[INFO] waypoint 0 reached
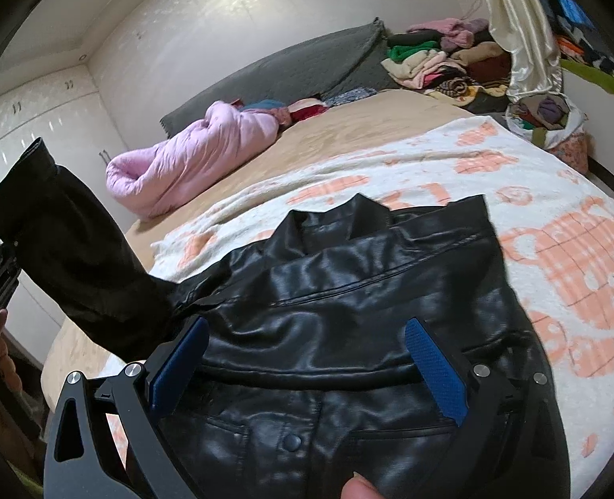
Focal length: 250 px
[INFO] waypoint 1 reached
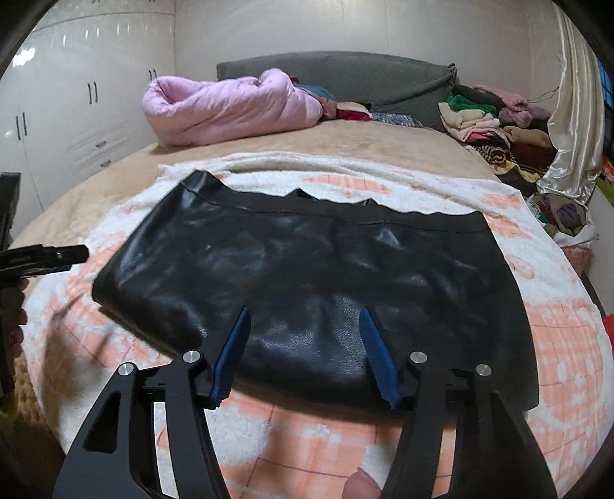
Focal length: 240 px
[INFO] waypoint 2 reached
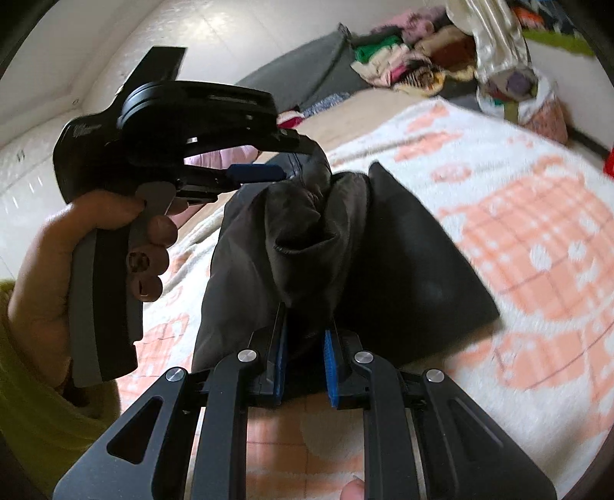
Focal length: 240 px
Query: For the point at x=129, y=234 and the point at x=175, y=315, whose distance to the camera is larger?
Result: the point at x=175, y=315
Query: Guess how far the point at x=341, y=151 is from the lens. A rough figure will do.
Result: approximately 53 centimeters
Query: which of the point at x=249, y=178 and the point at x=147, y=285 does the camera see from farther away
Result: the point at x=249, y=178
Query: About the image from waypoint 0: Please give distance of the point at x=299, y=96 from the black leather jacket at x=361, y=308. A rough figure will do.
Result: approximately 187 centimeters
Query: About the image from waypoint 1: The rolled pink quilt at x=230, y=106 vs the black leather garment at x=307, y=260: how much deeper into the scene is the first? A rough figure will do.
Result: approximately 60 centimeters
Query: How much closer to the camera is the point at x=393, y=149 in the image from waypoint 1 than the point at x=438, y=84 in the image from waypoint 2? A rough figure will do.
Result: 21 centimeters
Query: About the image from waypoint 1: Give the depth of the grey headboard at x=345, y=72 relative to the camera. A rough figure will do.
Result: approximately 145 centimeters
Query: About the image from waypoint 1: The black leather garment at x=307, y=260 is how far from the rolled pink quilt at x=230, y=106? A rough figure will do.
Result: approximately 92 centimeters
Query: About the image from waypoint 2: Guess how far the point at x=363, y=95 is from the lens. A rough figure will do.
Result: approximately 122 centimeters
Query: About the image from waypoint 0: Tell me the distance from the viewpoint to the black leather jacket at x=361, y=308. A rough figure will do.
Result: approximately 22 centimeters
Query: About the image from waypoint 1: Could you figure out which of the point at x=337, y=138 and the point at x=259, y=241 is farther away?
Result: the point at x=337, y=138
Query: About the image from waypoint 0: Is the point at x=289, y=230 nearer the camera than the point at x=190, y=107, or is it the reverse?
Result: the point at x=289, y=230
